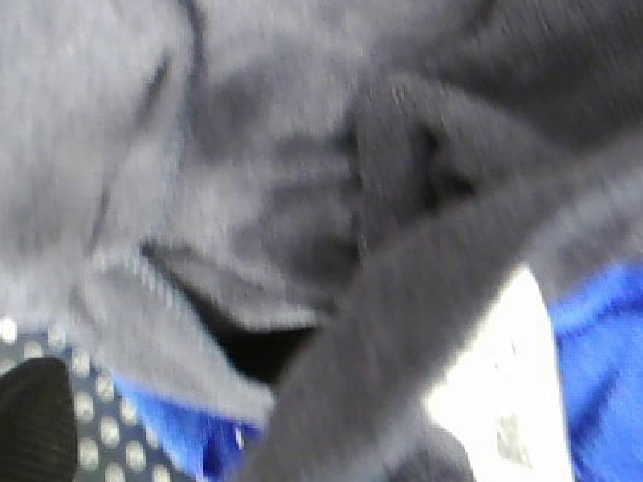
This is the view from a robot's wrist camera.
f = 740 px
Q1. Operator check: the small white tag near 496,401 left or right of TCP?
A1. Right

